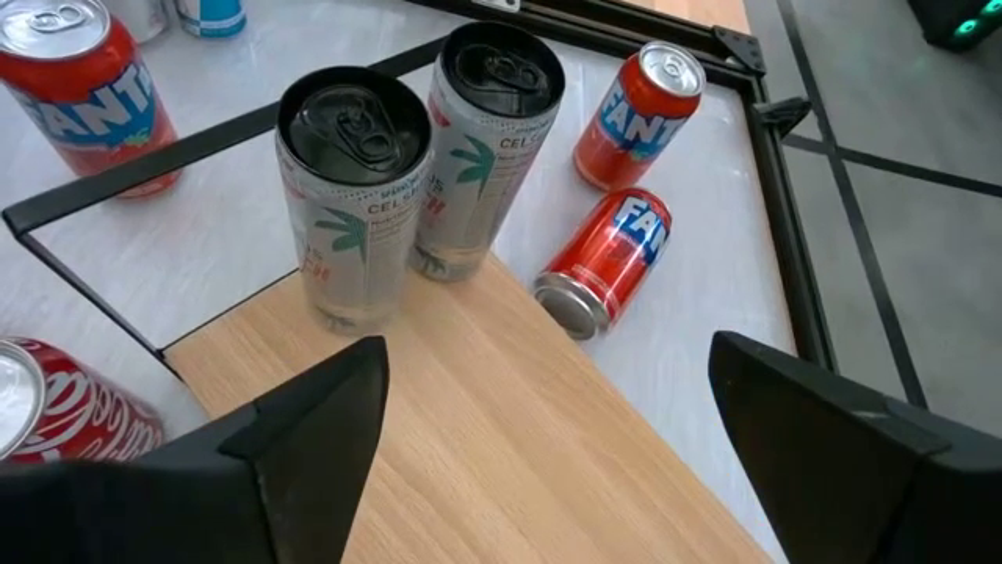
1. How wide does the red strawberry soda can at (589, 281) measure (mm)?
60 mm wide.
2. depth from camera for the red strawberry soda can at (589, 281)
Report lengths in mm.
Roughly 344 mm from the viewpoint.
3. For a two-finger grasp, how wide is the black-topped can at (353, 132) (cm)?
Probably around 5.1 cm.
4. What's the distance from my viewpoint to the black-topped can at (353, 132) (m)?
The camera is 0.184 m from the black-topped can at (353, 132).
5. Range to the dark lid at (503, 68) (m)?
0.218 m from the camera.
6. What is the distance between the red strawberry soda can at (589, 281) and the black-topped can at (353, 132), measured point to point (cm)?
The distance is about 20.4 cm.
